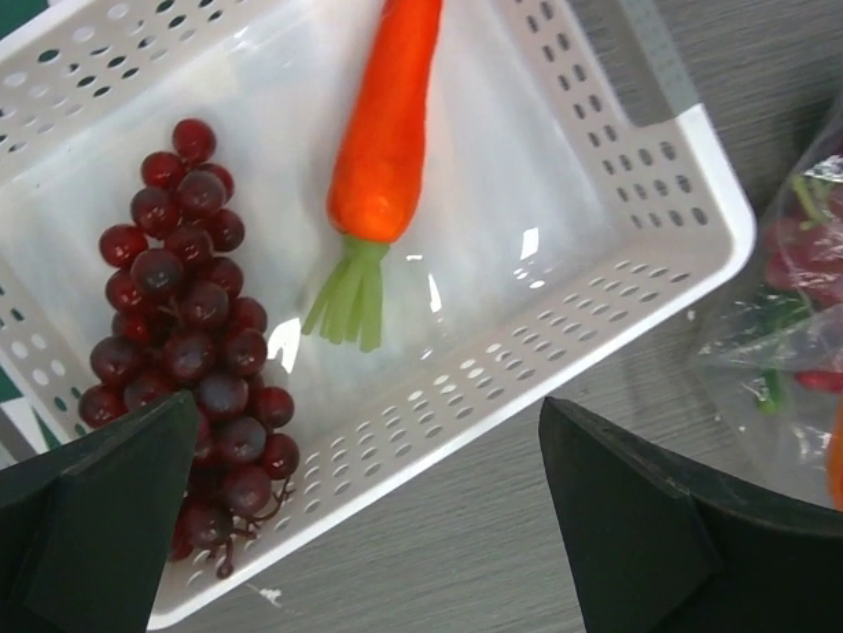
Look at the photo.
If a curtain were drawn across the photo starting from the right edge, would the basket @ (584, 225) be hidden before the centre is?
Yes.

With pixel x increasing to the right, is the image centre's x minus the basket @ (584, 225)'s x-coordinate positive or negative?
Negative.

